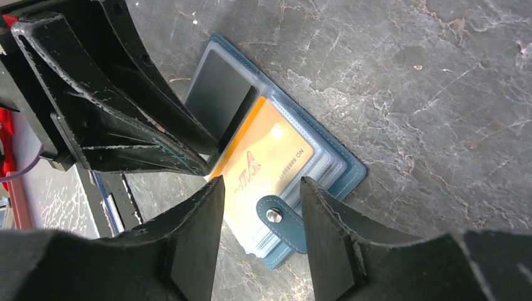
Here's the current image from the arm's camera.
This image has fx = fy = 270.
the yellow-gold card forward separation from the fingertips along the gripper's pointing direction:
2.7 centimetres.
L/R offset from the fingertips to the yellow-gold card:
Right 0.4 centimetres.
